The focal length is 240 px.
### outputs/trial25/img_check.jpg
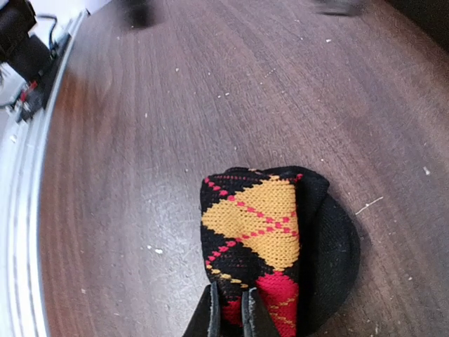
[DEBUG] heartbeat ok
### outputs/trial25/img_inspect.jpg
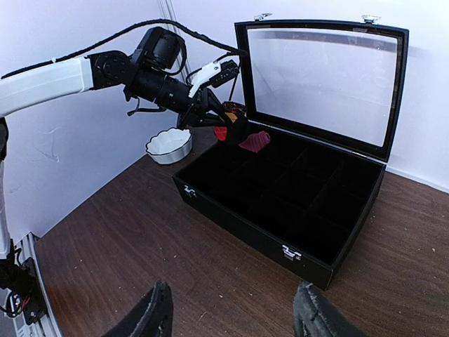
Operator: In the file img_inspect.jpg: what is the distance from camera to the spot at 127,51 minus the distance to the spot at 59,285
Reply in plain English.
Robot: By about 23.3 cm.
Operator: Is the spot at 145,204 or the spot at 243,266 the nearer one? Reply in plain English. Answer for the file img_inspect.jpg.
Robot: The spot at 243,266 is closer to the camera.
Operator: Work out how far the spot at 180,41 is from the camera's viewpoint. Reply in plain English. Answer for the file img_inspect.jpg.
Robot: About 36.9 cm from the camera.
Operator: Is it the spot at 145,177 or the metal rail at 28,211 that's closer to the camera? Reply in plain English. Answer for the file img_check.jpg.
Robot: I'd say the spot at 145,177.
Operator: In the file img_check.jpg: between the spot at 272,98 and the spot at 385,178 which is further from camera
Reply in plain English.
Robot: Looks like the spot at 272,98.
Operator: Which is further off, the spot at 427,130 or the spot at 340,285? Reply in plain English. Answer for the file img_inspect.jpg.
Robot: The spot at 427,130 is the farther one.
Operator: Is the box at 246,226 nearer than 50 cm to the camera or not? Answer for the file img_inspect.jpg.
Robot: yes
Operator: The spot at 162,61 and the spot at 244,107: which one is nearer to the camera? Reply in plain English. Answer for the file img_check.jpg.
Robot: That would be the spot at 244,107.
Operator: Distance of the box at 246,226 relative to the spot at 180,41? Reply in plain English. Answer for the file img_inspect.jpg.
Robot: I get 33.0 cm.
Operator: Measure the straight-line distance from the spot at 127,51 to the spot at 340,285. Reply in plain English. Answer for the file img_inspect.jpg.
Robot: About 78.2 cm, straight-line.
